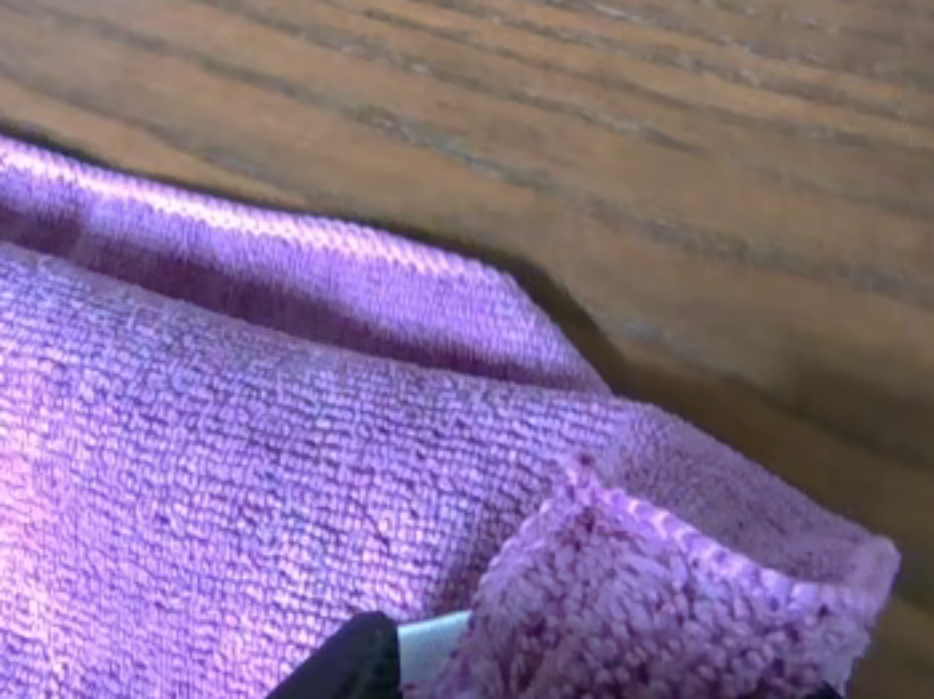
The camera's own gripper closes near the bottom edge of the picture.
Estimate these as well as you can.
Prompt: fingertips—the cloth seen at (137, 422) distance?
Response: 73 mm

